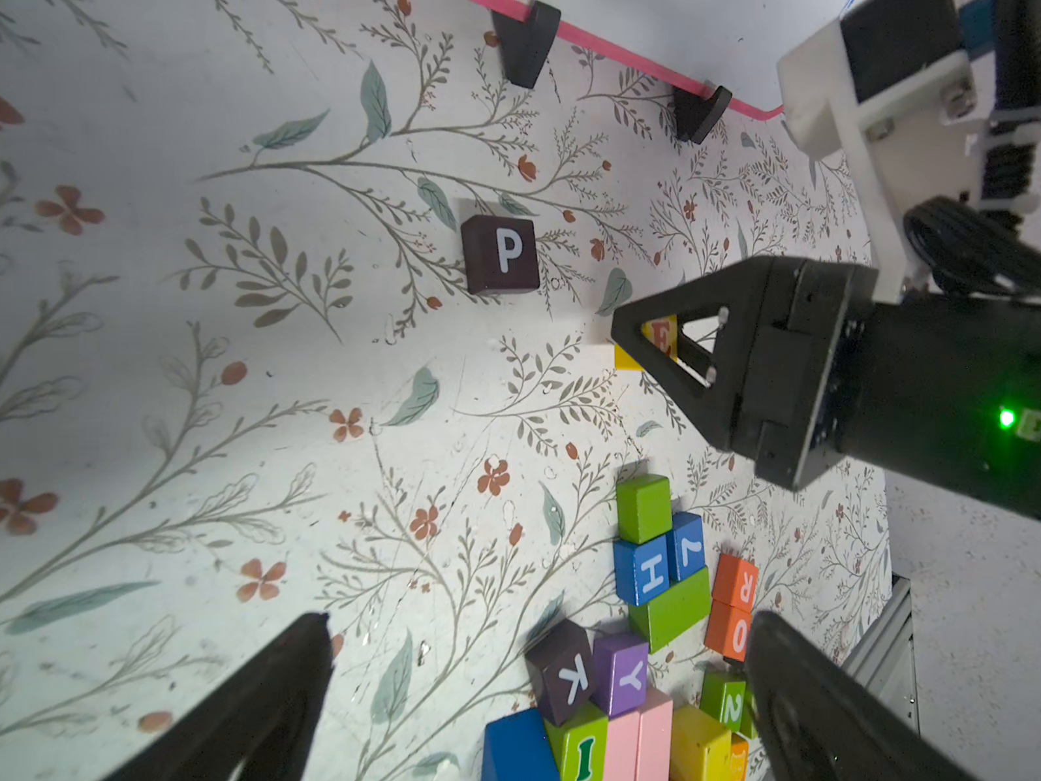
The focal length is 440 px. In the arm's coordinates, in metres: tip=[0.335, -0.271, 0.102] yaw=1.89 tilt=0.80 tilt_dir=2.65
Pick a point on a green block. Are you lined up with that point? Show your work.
Green block: pixel (678, 609)
Going straight down, the gripper lands at: (403, 529)
Gap right in the image ≈ 0.159 m
Gap up in the image ≈ -0.066 m
Image right, in the arm's axes = (cos(yaw), sin(yaw)) = (cos(1.89), sin(1.89)) = (-0.314, 0.949)
Image up, in the arm's axes = (-sin(yaw), cos(yaw)) = (-0.949, -0.314)
Move = gap right · image right + gap up · image up = 0.159 · (-0.314, 0.949) + (-0.066) · (-0.949, -0.314) = (0.013, 0.172) m
Target = tip + move = (0.335, -0.271) + (0.013, 0.172) = (0.348, -0.099) m
Distance to move = √(0.013² + 0.172²) = 0.172 m
Lined up (within 0.02 m)? 0.172 ≥ 0.02, so no
